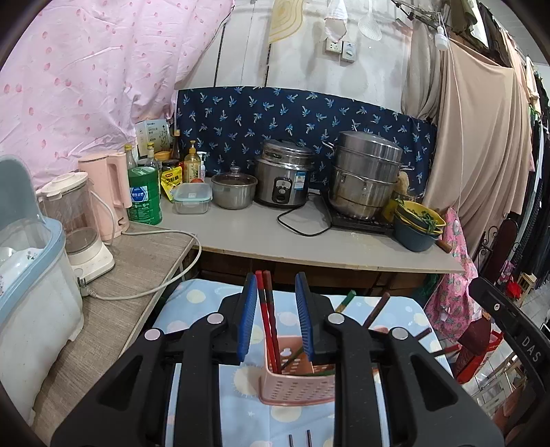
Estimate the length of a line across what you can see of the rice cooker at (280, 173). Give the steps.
Physical span ≈ 22.1 cm
Endpoints: (256, 169), (309, 179)
Span in pixels = √((309 − 256)² + (179 − 169)²) = 54 px
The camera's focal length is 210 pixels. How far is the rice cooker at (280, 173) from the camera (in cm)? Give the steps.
Distance from the camera = focal length × physical span / span in pixels = 210 × 22.1 / 54 = 85.9 cm
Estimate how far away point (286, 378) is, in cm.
19.7
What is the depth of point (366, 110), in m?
0.897
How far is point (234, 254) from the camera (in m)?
0.593
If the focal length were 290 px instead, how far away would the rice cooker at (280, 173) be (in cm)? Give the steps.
Distance from the camera = focal length × physical span / span in pixels = 290 × 22.1 / 54 = 118.7 cm
